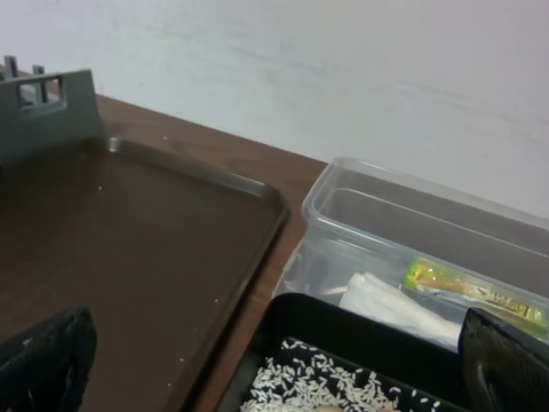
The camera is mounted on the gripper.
greater camera distance (the spot at pixel (212, 237), the spot at pixel (238, 139))	spot at pixel (238, 139)
the spot at pixel (84, 120)/the spot at pixel (164, 42) closer to camera	spot at pixel (84, 120)
farther one between the spot at pixel (133, 245) and the spot at pixel (86, 357)	spot at pixel (133, 245)
sensor-to-spot at pixel (320, 270) distance (m)	0.350
distance between the spot at pixel (212, 237) and the spot at pixel (84, 120) (m)	0.270
distance from the spot at pixel (320, 270) to the spot at pixel (133, 245) (m)	0.181
